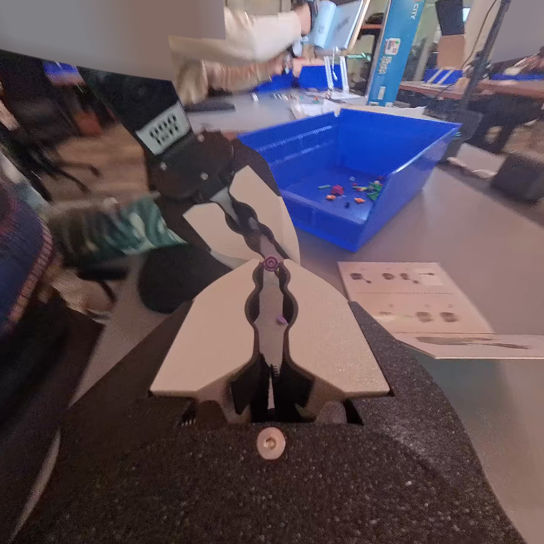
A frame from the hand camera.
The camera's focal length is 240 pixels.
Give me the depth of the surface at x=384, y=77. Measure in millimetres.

Roughly 660 mm from the viewpoint.

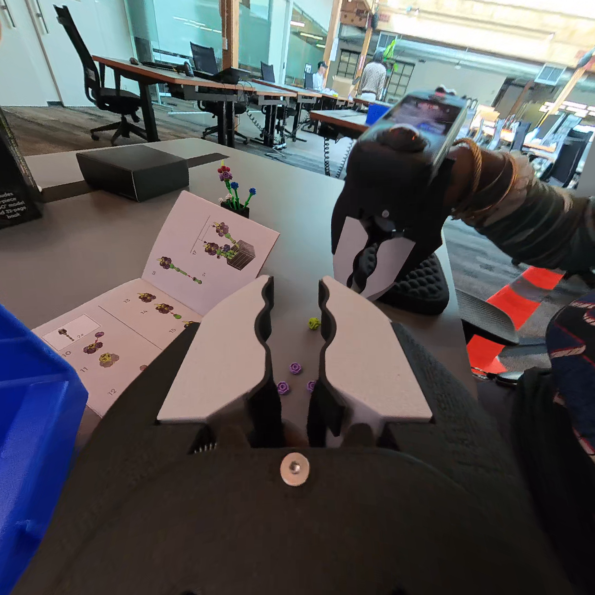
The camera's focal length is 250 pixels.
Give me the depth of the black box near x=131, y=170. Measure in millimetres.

Roughly 359 mm from the viewpoint.

